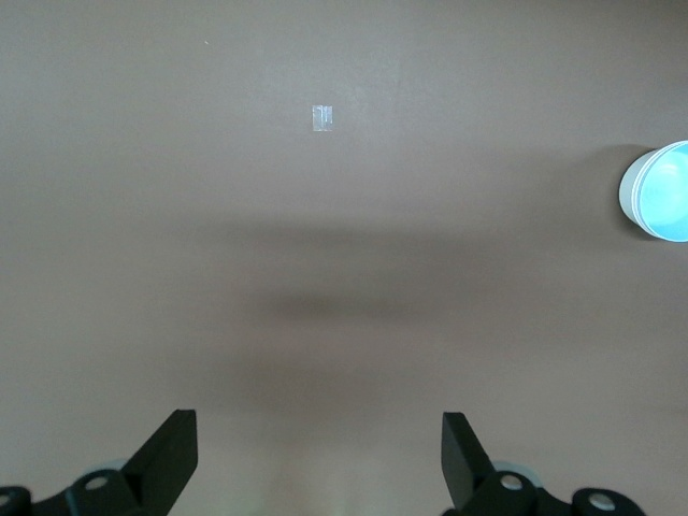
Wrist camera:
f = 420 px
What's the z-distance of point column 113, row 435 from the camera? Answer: 64.7 centimetres.
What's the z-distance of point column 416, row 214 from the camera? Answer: 55.1 centimetres.
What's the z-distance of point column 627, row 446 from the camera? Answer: 64.9 centimetres.
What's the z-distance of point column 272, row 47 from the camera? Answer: 49.5 centimetres.
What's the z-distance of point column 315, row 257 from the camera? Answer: 56.6 centimetres.
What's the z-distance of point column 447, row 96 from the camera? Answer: 51.0 centimetres.
